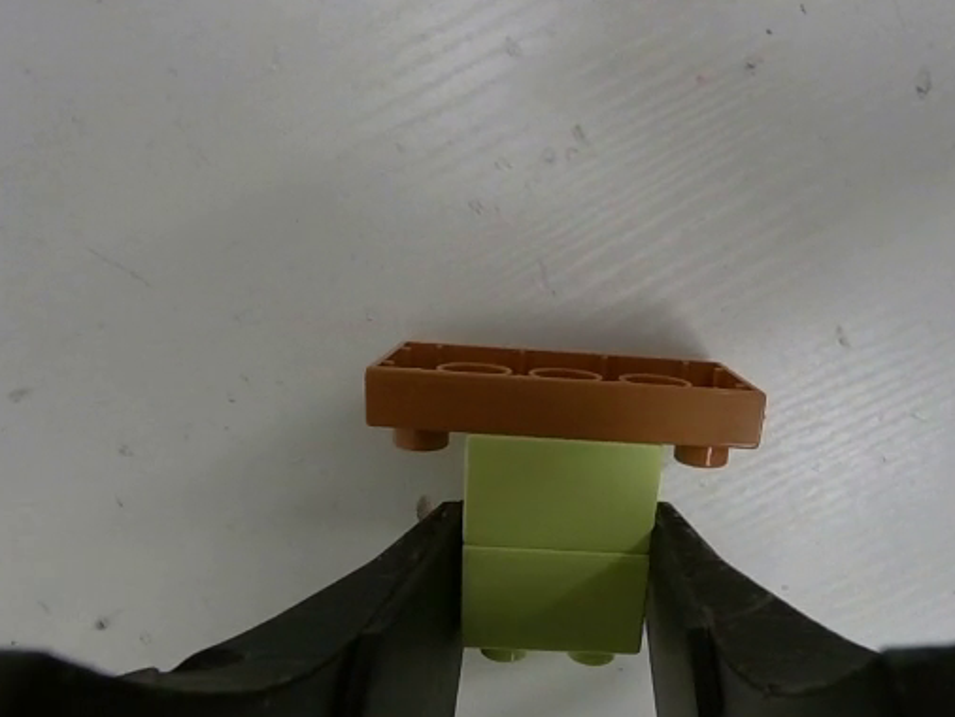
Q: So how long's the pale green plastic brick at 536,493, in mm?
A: ~31 mm
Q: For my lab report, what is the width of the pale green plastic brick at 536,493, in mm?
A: ~19 mm
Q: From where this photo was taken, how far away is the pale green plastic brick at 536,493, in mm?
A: ~121 mm
